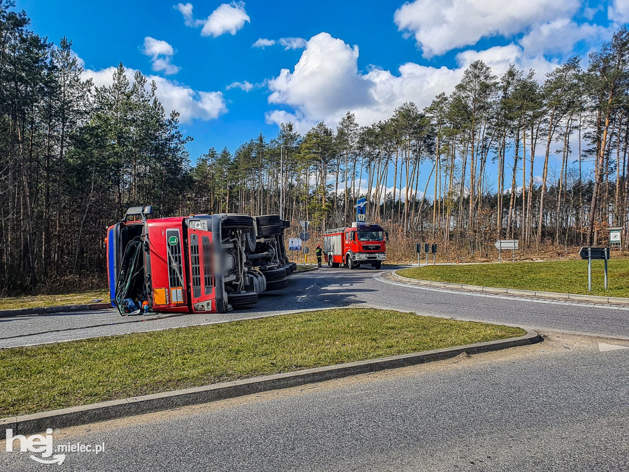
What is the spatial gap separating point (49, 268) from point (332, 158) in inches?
1645

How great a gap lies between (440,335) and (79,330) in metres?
7.49

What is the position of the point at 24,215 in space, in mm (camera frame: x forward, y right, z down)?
(23969, -16831, -1193)

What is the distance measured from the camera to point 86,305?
1257cm

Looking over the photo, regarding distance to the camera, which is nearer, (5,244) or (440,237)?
(5,244)

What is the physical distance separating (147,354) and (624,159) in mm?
47779

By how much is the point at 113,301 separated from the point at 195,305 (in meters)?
2.63

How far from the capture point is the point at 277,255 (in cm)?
1600

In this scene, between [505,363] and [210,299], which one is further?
[210,299]

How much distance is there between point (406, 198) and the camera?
5272cm

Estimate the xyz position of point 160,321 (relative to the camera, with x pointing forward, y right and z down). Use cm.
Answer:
(995, -371, 205)

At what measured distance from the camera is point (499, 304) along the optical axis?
1173cm

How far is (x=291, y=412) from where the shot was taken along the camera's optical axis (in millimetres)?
4383

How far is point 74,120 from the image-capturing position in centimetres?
2570

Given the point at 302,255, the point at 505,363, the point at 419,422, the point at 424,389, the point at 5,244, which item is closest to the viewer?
the point at 419,422

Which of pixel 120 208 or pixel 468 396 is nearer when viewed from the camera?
pixel 468 396

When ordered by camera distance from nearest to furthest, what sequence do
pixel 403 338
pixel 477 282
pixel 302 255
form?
pixel 403 338 → pixel 477 282 → pixel 302 255

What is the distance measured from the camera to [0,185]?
21906 millimetres

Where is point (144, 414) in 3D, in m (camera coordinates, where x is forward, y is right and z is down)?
(4.44, -1.82, 1.92)

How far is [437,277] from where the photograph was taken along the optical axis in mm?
18219

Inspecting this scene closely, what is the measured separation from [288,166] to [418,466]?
63339 mm

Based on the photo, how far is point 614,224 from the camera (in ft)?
121

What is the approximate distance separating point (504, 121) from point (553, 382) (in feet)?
136
